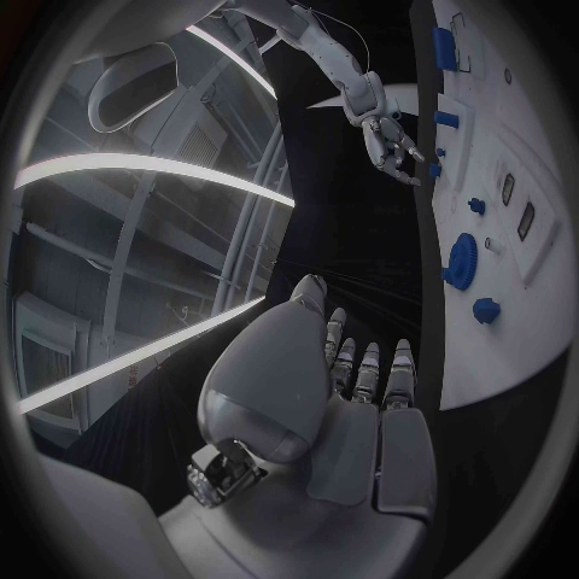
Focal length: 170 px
(1) Could you figure out which of the point at (x=397, y=316) and the point at (x=352, y=202) is farther away?
Solution: point at (x=352, y=202)
(2) Find the depth of the point at (x=210, y=193). Use m. Digits only.
Solution: 2.04
(3) For the log: distance between the point at (x=163, y=229) and the point at (x=209, y=358) (m)? Digits only.
Solution: 1.50
(4) is the camera less than 3 m away from the point at (x=157, y=188)
Solution: yes
(5) From this vantage point, how far off is the point at (x=163, y=229) (m)? Digits only.
Solution: 1.57
(6) Checking: how far is the point at (x=145, y=263) from my camera right now (m)? Digits only.
Solution: 1.56
(7) depth from camera for the point at (x=209, y=358)
Use m. Digits only.
Solution: 0.96
